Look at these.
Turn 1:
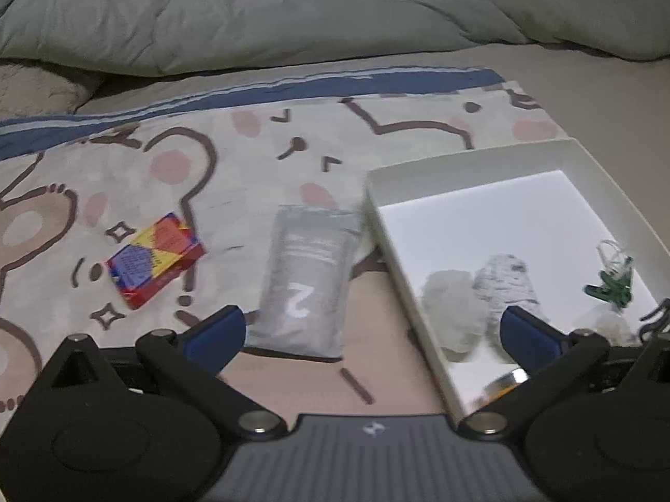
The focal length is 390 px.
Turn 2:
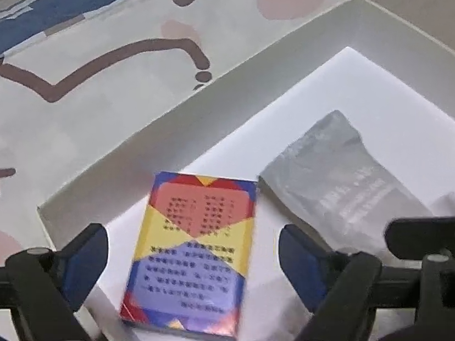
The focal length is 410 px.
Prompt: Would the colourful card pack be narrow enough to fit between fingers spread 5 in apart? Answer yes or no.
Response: yes

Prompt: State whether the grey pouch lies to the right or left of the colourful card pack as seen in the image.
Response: right

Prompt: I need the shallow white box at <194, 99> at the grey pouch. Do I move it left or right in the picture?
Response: right

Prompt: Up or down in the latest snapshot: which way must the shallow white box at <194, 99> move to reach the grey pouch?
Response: down

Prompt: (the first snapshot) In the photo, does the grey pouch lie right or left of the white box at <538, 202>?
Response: left

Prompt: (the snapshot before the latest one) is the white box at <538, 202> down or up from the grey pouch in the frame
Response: up

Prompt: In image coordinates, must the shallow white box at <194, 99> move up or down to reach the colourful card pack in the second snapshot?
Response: down

